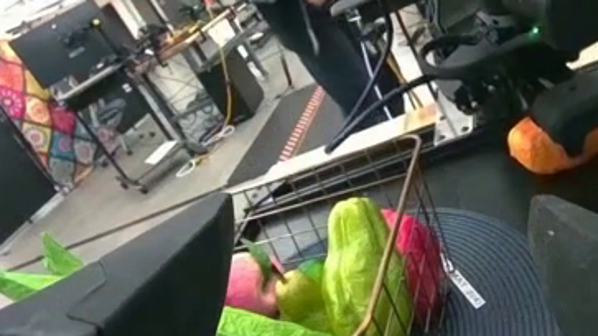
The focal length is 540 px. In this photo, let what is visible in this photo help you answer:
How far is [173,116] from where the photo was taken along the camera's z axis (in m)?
4.20

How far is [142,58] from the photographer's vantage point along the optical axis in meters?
4.09

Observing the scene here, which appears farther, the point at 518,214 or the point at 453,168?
the point at 453,168

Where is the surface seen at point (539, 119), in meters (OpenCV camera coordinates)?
(0.185, -0.037, 0.395)

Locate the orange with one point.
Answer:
[554,144]

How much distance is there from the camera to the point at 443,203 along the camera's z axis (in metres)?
0.55

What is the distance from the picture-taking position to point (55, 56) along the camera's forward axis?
154.69 inches

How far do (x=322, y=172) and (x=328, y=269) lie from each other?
0.38 m

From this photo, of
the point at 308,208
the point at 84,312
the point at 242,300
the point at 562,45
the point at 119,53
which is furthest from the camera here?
the point at 119,53

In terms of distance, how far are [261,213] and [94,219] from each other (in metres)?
3.66

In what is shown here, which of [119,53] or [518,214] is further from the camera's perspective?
[119,53]

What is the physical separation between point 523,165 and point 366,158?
0.23 m

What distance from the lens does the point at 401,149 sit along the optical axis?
0.67 m

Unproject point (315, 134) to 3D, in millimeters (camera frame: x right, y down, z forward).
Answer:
(101, -204, 3161)

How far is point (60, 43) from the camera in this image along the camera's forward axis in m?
3.93

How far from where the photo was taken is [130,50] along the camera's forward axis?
406.9 centimetres

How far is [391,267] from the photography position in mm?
373

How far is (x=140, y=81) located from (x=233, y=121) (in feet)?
2.47
